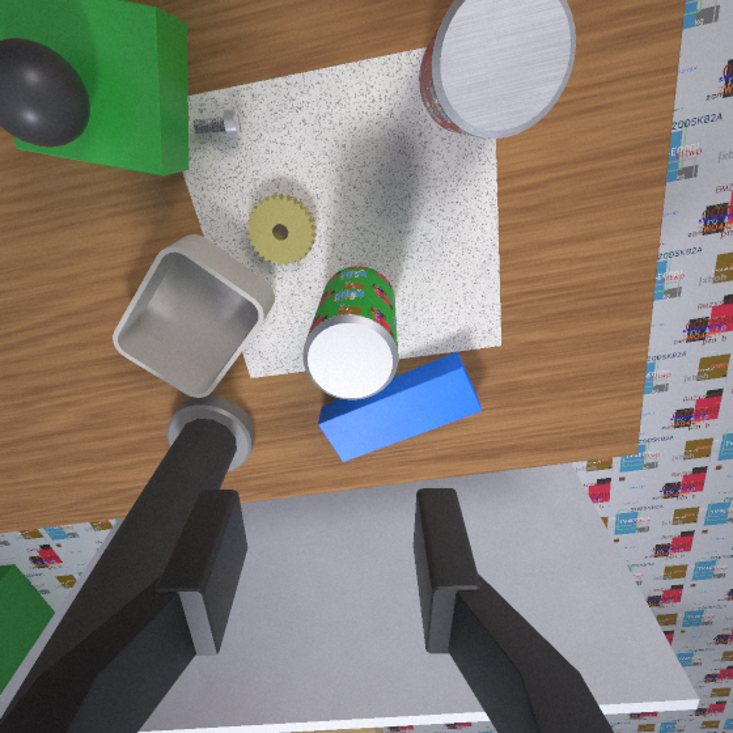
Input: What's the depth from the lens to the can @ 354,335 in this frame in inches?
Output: 11.7 inches
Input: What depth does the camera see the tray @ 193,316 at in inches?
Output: 16.7 inches
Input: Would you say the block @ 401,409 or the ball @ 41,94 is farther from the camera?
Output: the block
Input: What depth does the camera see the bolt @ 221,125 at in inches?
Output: 13.3 inches
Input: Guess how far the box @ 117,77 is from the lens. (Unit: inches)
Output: 11.6 inches
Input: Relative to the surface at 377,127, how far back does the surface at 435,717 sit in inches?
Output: 5.9 inches
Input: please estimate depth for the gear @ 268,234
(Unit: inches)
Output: 14.7 inches
